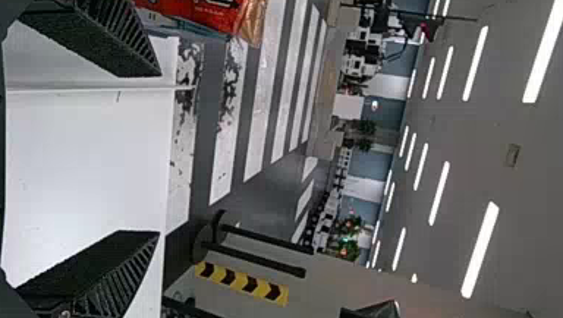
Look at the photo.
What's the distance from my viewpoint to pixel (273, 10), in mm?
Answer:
3080
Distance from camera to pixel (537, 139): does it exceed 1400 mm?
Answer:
yes
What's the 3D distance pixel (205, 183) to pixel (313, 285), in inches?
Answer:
47.1
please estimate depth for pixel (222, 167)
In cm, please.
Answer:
272.6
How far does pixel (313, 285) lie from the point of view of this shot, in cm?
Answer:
261.3
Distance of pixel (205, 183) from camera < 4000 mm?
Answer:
yes
